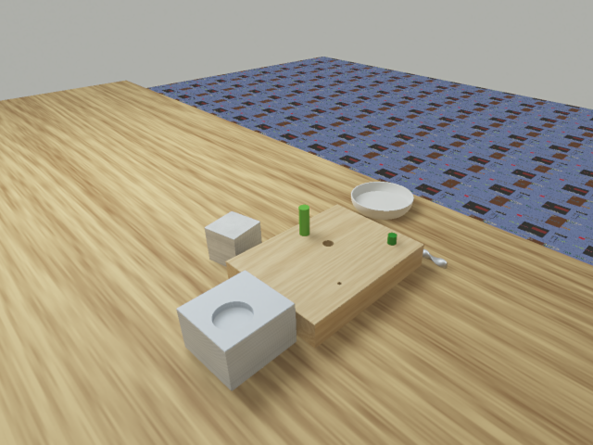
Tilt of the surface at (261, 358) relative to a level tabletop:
90°
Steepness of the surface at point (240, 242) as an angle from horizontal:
89°
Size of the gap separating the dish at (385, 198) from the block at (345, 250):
3.3 cm
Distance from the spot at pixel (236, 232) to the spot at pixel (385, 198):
22.8 cm
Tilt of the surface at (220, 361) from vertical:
0°
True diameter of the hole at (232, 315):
3.2 cm
